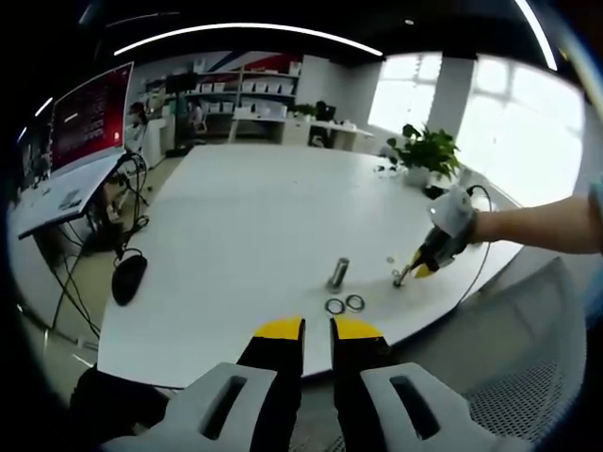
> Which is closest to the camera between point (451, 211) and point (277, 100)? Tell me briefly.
Point (451, 211) is nearer the lens.
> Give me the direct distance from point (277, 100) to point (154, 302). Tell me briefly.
That's roughly 5.724 m.
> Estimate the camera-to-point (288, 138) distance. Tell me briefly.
Close to 2.976 m.
